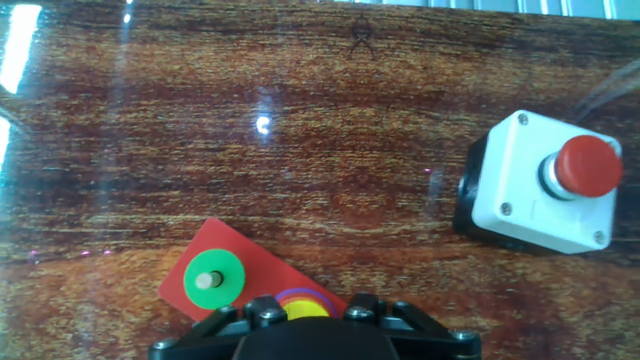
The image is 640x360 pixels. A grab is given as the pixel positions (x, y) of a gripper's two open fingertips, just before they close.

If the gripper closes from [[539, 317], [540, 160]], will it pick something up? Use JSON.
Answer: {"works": false, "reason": "finger_hits_object"}

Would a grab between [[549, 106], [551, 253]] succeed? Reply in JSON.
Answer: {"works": true}

